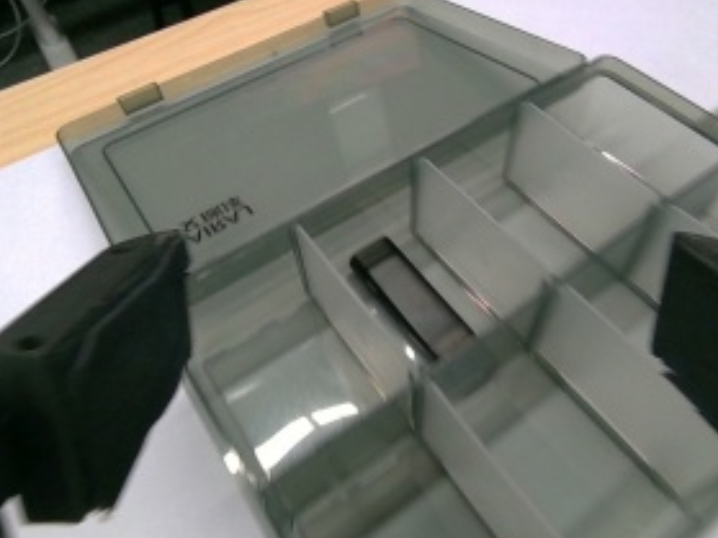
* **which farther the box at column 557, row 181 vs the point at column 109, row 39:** point at column 109, row 39
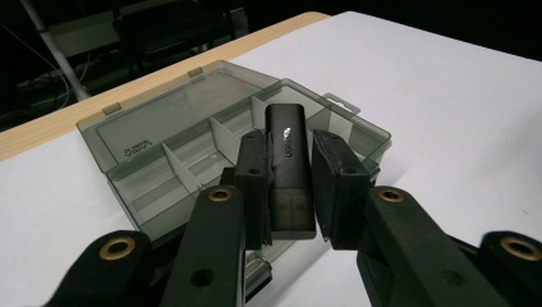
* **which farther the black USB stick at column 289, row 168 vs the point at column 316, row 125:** point at column 316, row 125
